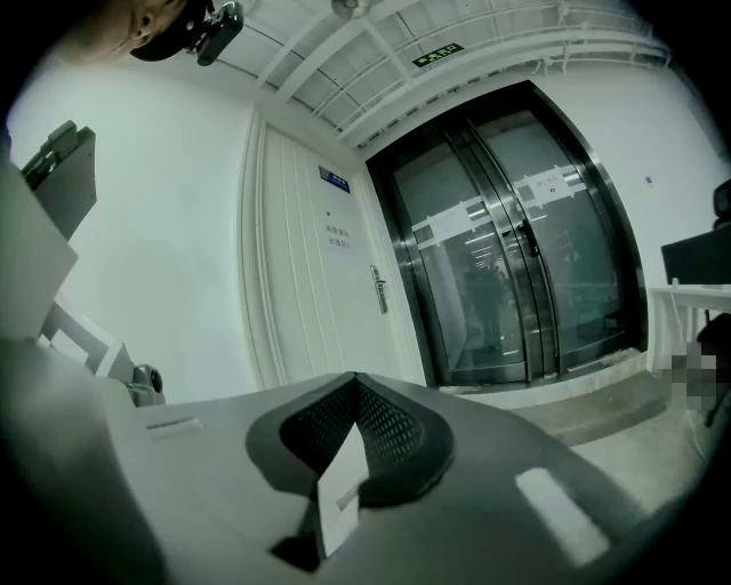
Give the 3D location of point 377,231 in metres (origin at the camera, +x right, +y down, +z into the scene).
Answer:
(0.103, -0.447, 1.303)

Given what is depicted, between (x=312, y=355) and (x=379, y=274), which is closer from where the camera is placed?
(x=312, y=355)

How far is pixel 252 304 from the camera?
49.5 centimetres

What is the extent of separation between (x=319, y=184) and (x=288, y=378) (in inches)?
41.90

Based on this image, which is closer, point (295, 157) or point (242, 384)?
point (242, 384)

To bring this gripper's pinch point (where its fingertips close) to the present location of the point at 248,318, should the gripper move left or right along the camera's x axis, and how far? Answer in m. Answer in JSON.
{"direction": "left", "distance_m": 0.351}

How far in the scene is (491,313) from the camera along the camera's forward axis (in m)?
1.163

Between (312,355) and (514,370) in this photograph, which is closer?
(312,355)

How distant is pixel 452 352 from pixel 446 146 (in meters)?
1.893

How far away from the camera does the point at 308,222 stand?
82.9cm

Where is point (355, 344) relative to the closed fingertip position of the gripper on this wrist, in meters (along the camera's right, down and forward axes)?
(-0.038, 0.242, 0.774)

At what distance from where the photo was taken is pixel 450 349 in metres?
1.361

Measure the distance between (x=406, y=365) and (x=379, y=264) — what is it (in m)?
0.769

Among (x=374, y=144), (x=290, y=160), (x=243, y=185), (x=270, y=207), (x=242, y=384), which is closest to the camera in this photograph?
(x=242, y=384)

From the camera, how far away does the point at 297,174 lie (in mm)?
834

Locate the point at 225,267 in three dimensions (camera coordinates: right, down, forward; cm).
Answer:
(-44.2, -6.6, 46.0)

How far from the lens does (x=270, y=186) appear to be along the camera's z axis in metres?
0.673

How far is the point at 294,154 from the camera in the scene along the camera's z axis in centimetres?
84.5

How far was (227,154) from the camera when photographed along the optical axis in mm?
509

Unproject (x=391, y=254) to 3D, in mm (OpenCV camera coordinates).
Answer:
(224, -286, 1406)

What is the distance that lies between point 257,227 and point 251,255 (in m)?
0.120

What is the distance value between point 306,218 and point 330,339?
0.612 metres

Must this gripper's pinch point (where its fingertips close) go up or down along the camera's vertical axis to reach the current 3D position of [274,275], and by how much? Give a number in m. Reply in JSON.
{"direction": "up", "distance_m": 0.101}

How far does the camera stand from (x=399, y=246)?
1.534 meters

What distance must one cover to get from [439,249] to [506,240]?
544 millimetres

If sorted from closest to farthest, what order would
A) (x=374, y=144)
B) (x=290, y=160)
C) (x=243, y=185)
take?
(x=243, y=185), (x=290, y=160), (x=374, y=144)

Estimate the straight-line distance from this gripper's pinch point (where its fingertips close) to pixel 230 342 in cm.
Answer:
50.5
